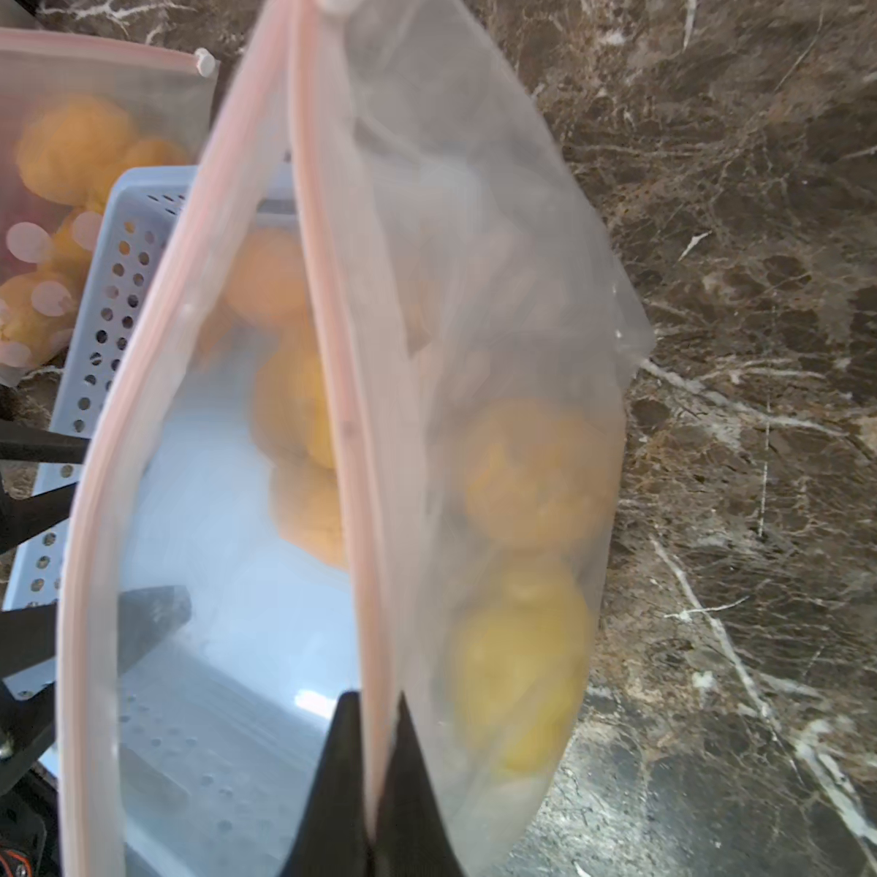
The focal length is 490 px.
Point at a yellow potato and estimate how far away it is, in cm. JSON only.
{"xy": [77, 138], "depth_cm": 33.9}
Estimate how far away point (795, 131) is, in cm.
23.8
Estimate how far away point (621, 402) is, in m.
0.253
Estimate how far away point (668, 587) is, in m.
0.236
